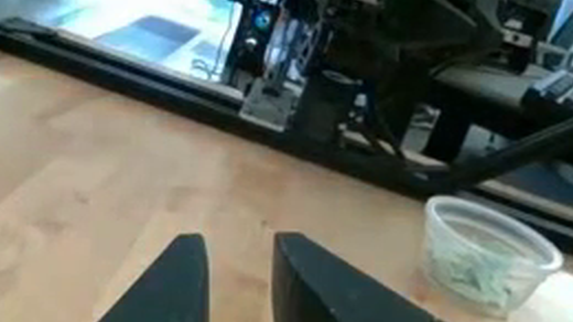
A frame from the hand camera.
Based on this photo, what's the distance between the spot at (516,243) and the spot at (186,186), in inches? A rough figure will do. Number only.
11
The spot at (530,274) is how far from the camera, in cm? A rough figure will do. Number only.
59
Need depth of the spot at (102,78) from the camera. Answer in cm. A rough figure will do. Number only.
77
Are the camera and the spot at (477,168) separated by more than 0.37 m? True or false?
True.
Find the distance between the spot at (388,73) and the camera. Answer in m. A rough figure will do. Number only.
0.75
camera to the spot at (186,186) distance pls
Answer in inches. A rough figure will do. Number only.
24
